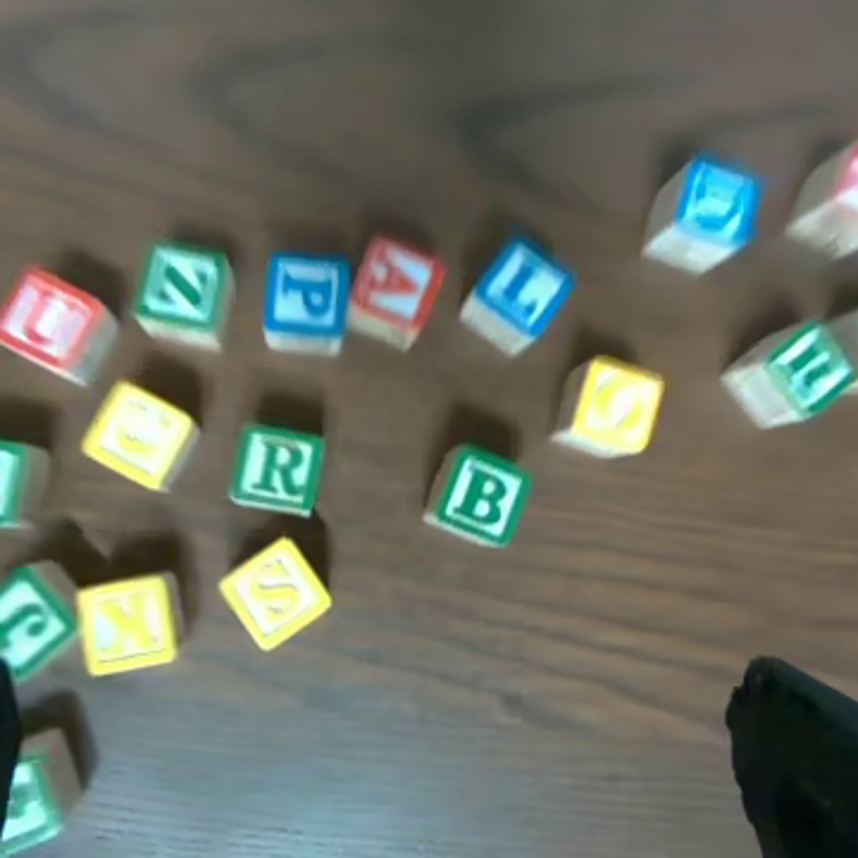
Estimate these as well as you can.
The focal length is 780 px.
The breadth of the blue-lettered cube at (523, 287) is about 31 millimetres.
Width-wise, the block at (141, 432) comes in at 36 millimetres.
